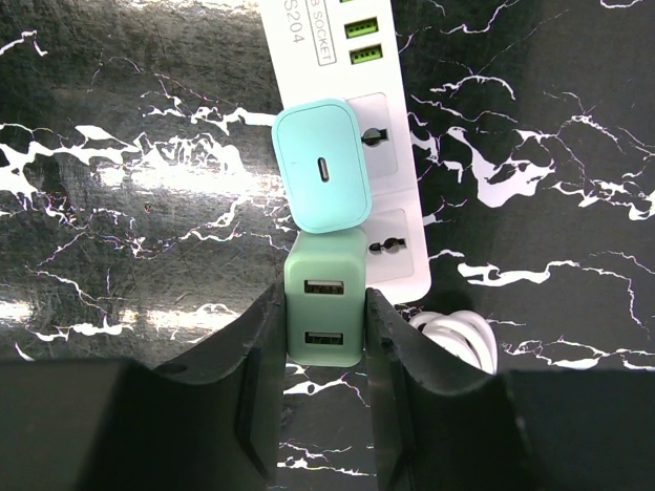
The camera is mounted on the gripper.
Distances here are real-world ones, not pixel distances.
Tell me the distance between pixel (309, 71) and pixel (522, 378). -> 14.8 centimetres
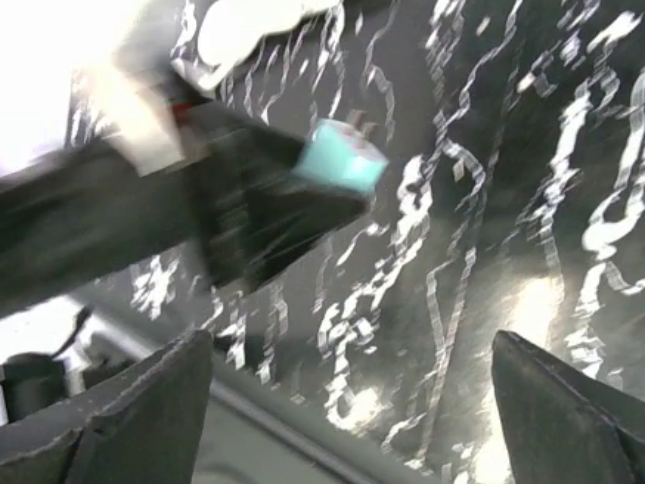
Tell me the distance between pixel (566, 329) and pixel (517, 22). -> 18.2 centimetres
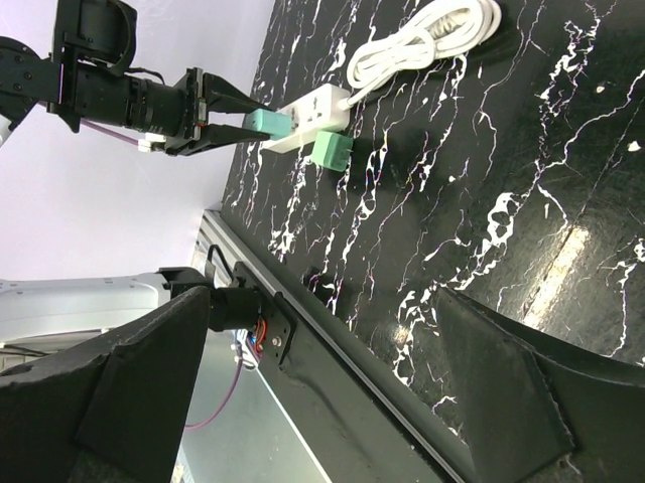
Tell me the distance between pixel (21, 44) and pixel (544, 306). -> 49.6 centimetres
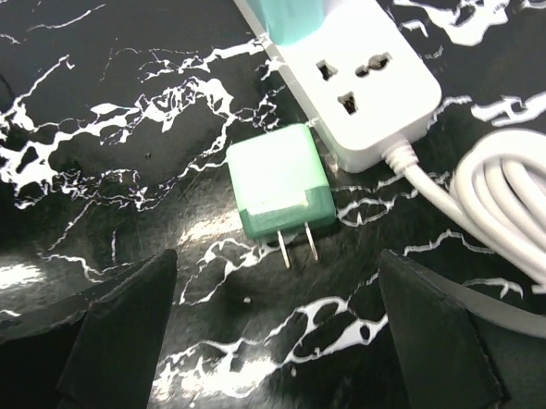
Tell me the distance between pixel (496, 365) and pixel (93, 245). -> 19.1 centimetres
